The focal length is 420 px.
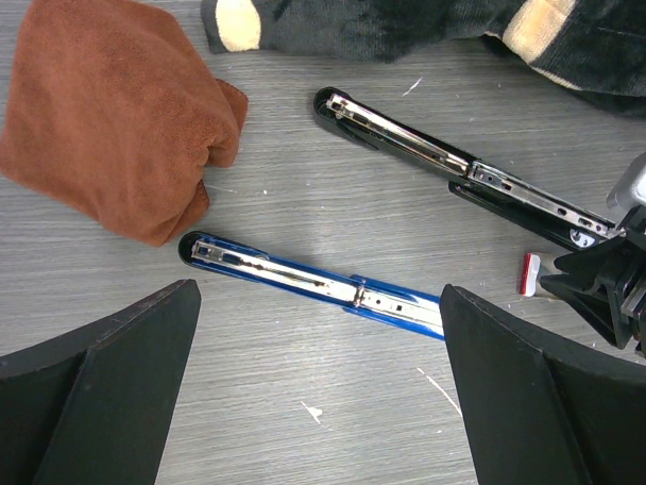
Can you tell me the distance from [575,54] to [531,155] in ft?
0.382

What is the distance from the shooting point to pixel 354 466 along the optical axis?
0.353 meters

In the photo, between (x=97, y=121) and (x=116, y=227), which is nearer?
(x=97, y=121)

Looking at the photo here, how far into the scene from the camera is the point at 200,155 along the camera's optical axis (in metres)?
0.250

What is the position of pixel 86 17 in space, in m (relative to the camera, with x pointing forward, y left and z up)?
(0.258, 0.148, 0.140)

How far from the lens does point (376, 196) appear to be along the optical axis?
35.9 cm

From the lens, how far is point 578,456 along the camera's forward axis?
7.0 cm

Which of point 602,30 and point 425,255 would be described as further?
point 425,255

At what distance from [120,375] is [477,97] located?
37.3 centimetres

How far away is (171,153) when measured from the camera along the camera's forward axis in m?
0.252

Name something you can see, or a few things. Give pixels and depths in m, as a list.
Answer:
- opened-flat blue metal stapler (292,274): 0.322 m
- crumpled brown terry cloth (112,113): 0.259 m

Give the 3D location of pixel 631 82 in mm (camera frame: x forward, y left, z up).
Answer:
(290, -218, 113)

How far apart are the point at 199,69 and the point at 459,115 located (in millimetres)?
224

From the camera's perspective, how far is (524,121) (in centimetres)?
38.1

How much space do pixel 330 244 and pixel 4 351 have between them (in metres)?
0.265

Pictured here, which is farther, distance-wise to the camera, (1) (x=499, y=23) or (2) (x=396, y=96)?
(2) (x=396, y=96)

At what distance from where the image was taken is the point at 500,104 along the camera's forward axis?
377mm

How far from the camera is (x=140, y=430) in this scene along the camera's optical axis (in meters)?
0.103
